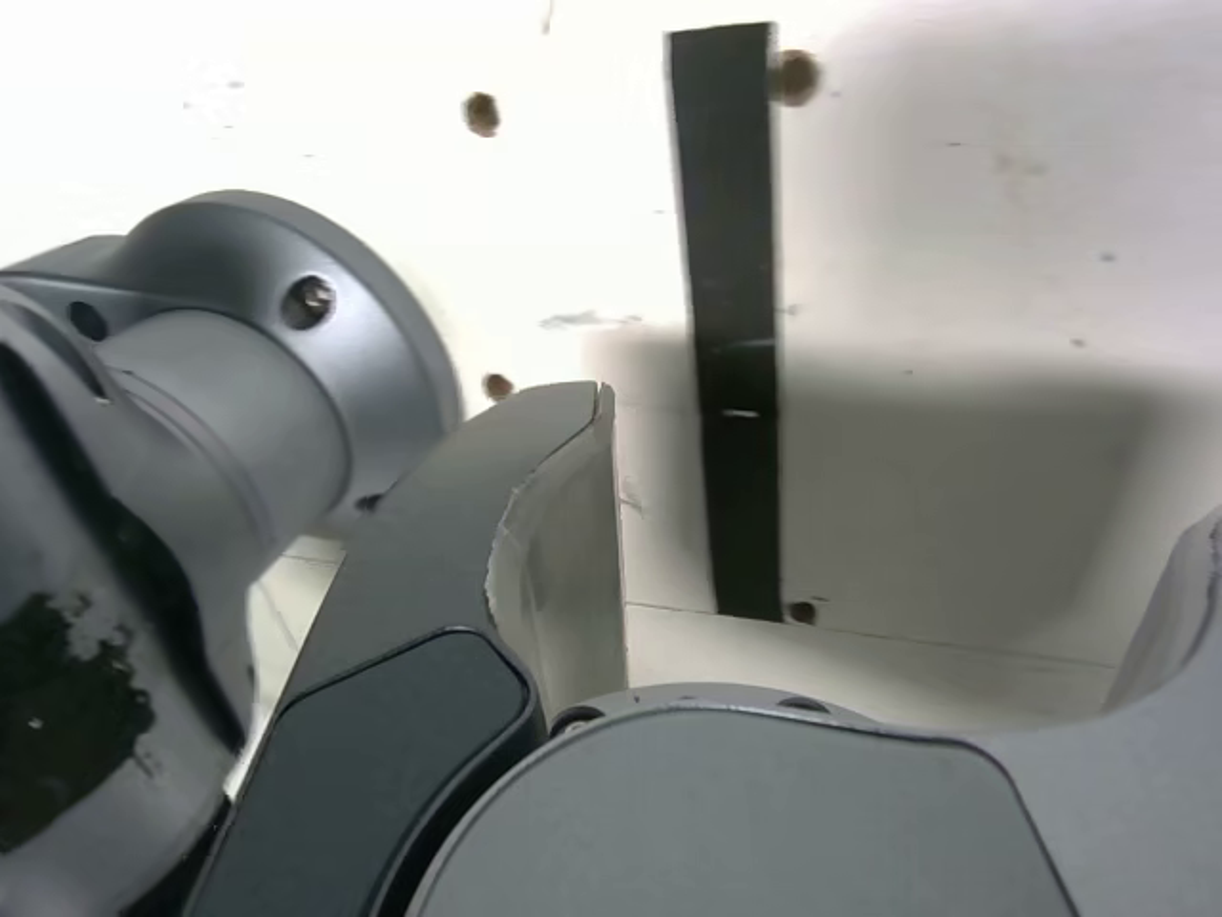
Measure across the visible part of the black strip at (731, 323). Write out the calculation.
Physical span ≈ 1.8 cm
Edge pixels: (693, 324), (773, 322)
Apparent span = √((773 - 693)² + (324 - 322)²) = 80 px
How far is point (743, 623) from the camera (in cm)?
21.7
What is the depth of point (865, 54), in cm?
13.0
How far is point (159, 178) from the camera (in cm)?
18.9
